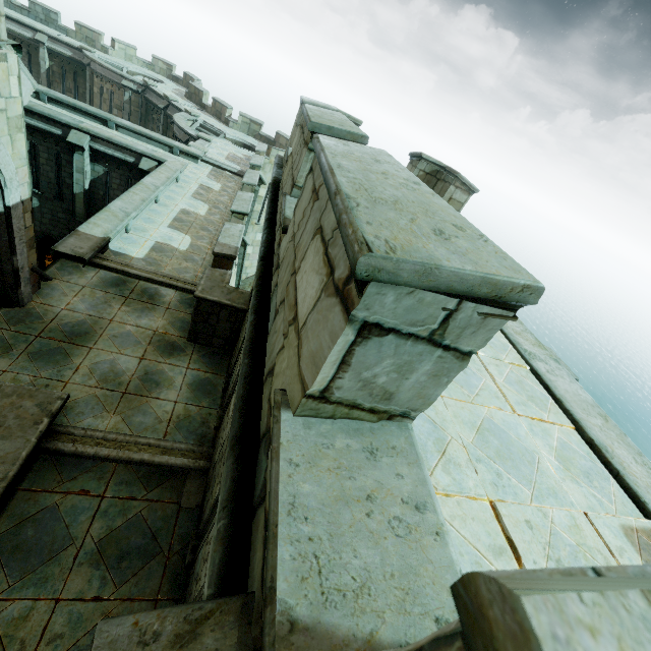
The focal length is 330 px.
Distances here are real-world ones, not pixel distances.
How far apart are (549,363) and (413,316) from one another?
4.23 m

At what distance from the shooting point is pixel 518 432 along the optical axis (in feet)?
9.49

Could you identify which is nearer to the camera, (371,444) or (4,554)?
(371,444)

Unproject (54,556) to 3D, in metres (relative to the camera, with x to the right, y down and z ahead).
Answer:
(-3.75, 3.20, 4.51)

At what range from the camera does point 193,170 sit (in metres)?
18.6

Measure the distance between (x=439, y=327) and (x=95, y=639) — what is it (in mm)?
1628

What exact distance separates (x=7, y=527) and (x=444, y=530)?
20.6ft

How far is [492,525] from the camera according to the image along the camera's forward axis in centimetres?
201

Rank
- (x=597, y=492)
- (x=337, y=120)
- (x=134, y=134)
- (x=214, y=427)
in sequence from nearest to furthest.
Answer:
(x=597, y=492) → (x=337, y=120) → (x=214, y=427) → (x=134, y=134)

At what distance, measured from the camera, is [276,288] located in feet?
8.95

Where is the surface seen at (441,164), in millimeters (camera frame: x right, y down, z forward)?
(2570, -3558, 7184)

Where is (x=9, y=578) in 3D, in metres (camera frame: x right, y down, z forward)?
(-4.07, 3.26, 4.20)

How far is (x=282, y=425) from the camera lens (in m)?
1.34

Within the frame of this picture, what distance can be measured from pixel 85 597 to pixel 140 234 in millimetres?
10523

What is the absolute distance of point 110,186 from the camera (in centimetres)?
1733

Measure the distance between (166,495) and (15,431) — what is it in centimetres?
243

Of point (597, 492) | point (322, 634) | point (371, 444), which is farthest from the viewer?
point (597, 492)

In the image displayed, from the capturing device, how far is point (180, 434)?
6441 millimetres

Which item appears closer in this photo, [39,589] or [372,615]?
[372,615]

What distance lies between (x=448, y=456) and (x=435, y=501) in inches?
45.9

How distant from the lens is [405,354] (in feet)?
4.00

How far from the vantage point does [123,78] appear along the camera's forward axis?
28.4 meters

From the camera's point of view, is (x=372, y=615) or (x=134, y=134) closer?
(x=372, y=615)
